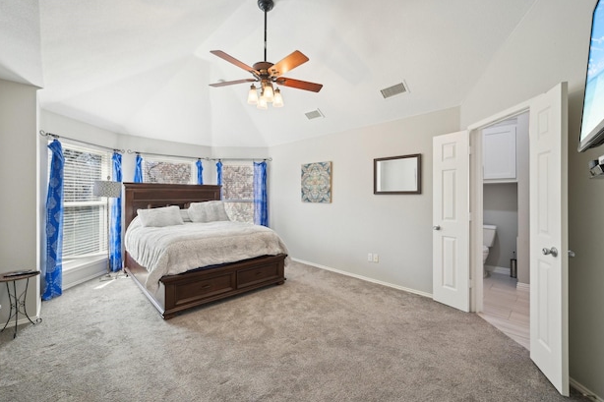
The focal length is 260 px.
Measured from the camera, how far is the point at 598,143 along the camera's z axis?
3.29 feet

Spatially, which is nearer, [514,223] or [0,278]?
[0,278]

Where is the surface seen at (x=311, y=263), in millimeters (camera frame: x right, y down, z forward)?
(182, 1195, 4941)

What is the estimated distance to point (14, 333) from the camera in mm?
2436

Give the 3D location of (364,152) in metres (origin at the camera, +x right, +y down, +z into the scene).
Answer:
(0.99, -0.76, 4.07)

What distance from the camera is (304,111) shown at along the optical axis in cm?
431

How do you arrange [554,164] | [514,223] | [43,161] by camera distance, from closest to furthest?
[554,164]
[43,161]
[514,223]

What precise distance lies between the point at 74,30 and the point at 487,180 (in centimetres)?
533

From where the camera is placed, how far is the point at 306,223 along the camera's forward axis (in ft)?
16.5

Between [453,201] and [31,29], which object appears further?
[453,201]

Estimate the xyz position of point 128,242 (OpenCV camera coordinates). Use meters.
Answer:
(-2.71, 0.64, 4.08)

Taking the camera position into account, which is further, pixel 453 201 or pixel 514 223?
pixel 514 223

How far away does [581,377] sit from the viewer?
1749 mm

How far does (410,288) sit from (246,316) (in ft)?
7.27

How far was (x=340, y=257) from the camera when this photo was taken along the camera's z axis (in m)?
4.43

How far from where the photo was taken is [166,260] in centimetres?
281

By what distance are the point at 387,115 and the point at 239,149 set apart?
330 centimetres

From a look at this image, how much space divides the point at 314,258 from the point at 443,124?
3.05 metres

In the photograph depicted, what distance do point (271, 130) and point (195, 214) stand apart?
7.07 feet

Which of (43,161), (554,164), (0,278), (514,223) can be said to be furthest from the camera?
(514,223)

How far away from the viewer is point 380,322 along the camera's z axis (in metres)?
2.68

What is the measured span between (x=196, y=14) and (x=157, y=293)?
2.94 metres

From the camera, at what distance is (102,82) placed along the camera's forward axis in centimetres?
331
